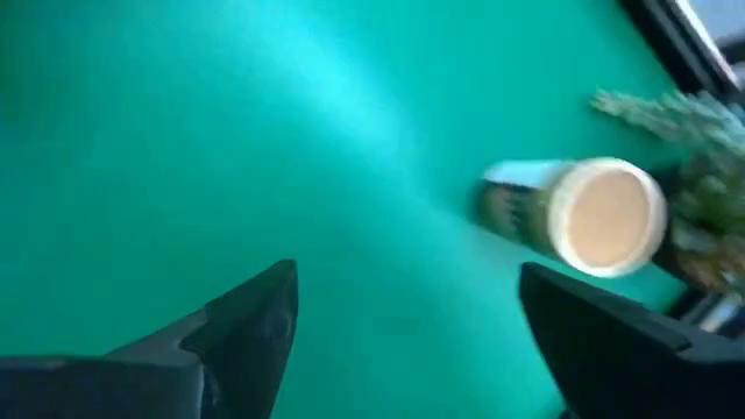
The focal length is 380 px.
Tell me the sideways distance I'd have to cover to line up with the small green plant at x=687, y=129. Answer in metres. Just about 0.221 metres right.
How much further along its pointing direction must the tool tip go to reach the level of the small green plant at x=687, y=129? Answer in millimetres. Approximately 186 millimetres.
